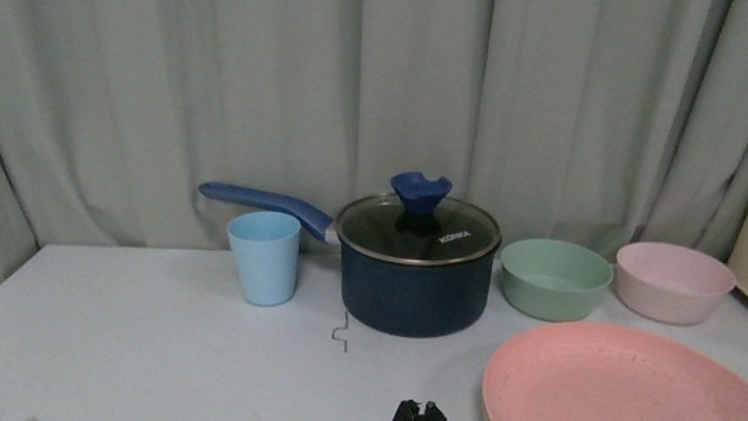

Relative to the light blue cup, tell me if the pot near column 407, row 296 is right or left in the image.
Right

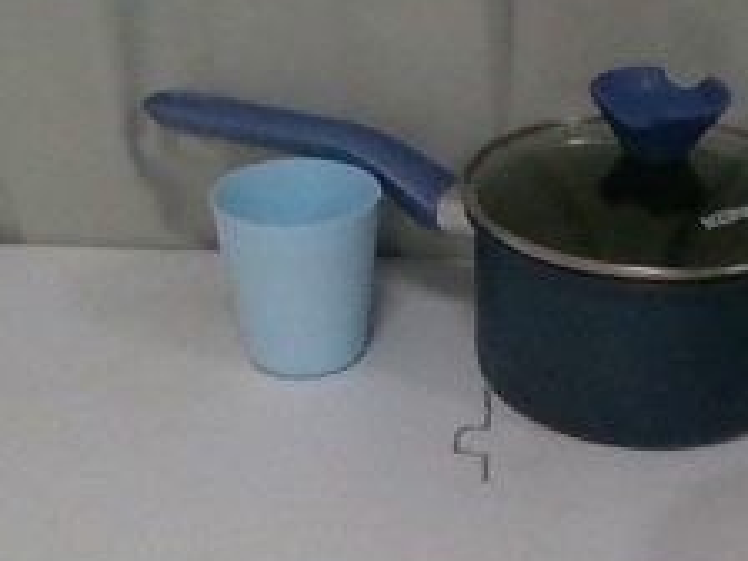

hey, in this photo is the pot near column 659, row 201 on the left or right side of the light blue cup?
Right

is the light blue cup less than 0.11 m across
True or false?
True

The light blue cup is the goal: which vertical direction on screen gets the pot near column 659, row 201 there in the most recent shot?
Down

